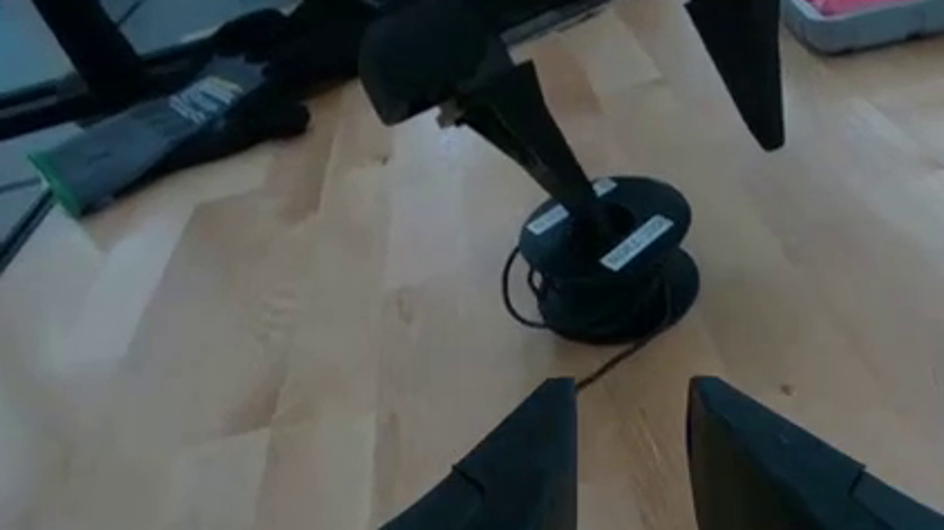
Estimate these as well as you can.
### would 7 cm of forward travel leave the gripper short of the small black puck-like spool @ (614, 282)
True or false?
True.

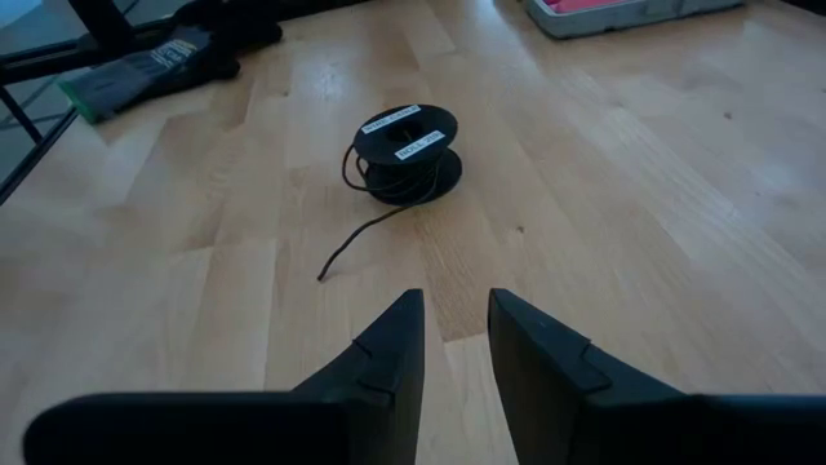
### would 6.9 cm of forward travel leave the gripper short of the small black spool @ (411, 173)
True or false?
True.

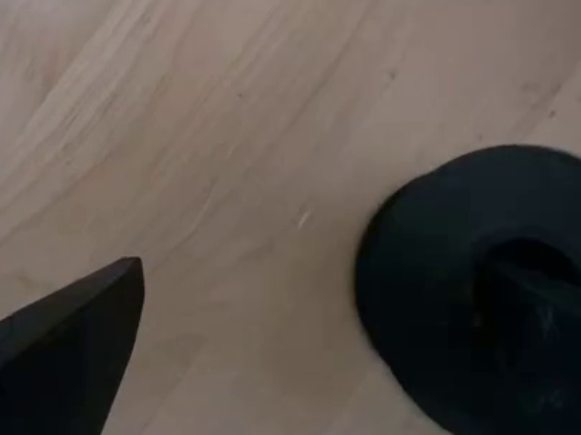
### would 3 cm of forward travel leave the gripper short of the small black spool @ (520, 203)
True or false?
False.

